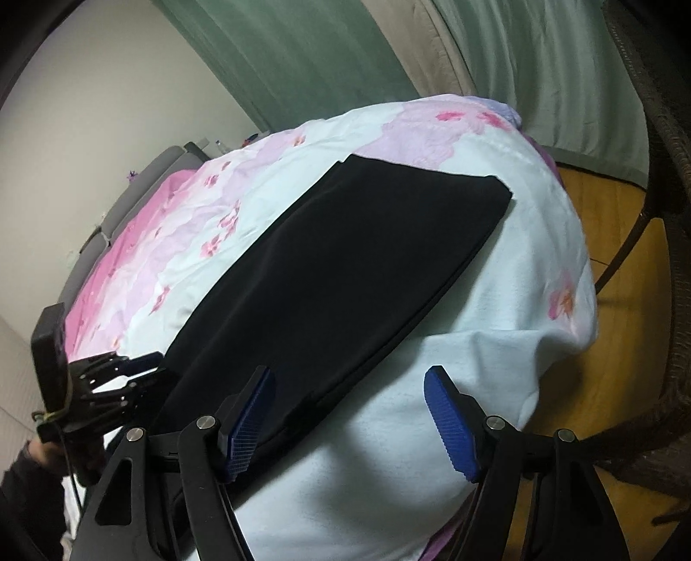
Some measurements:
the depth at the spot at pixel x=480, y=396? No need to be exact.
I'd estimate 5 inches.
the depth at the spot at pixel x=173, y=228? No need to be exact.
I'd estimate 21 inches.
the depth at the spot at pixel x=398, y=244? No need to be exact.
I'd estimate 7 inches.
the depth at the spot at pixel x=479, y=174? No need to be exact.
I'd estimate 7 inches.
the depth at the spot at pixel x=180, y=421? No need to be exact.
I'd estimate 7 inches.
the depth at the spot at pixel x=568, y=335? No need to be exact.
I'd estimate 5 inches.
